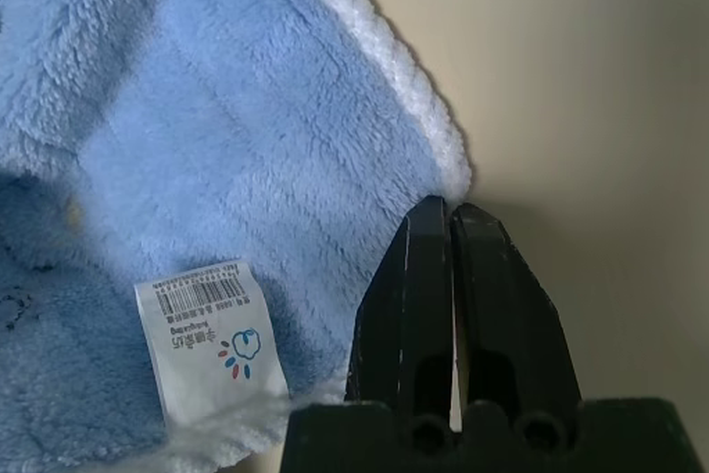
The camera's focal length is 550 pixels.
Check whether the width of the small white tag is under 14 mm.
Answer: No.
Measure how far the small white tag and the white edging are from each other. I need it in mm.
Answer: 71 mm.
